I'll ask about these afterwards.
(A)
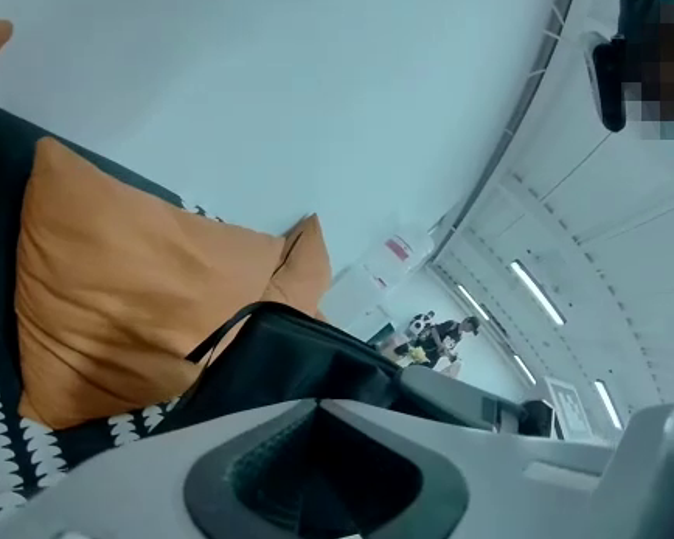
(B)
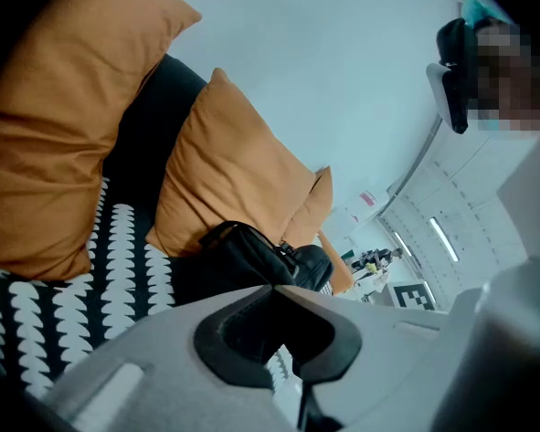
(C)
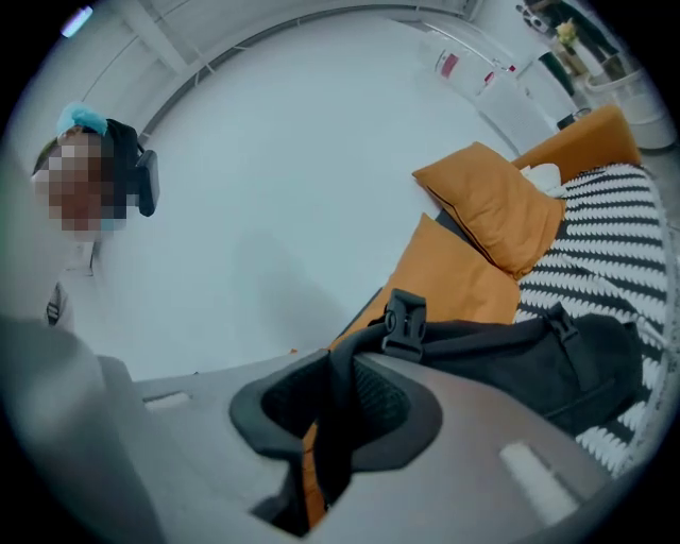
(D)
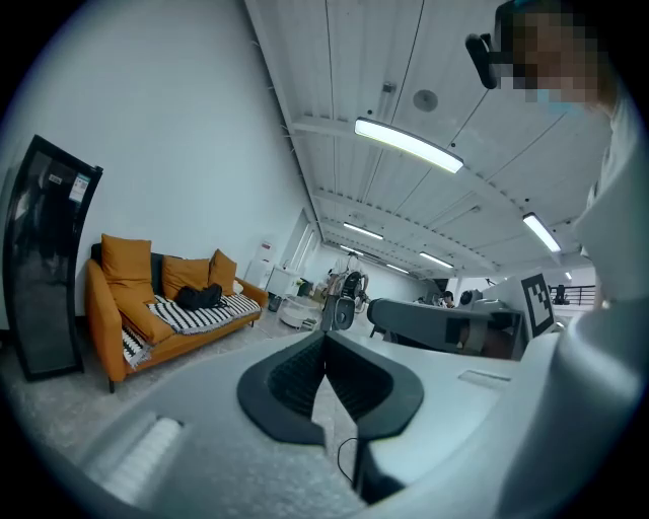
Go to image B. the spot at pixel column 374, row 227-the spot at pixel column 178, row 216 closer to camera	the spot at pixel column 178, row 216
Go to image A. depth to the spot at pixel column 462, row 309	5.4 meters
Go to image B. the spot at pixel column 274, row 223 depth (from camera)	0.4 meters
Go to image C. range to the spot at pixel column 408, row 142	0.6 meters
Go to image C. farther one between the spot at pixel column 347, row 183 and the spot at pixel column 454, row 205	the spot at pixel column 347, row 183
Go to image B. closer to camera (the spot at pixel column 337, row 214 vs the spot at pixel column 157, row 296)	the spot at pixel column 157, row 296
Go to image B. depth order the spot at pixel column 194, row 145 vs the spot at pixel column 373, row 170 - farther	the spot at pixel column 373, row 170
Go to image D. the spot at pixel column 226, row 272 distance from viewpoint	1.7 meters
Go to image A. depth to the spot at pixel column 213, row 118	0.4 meters
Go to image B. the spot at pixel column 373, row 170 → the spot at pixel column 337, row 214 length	0.6 meters
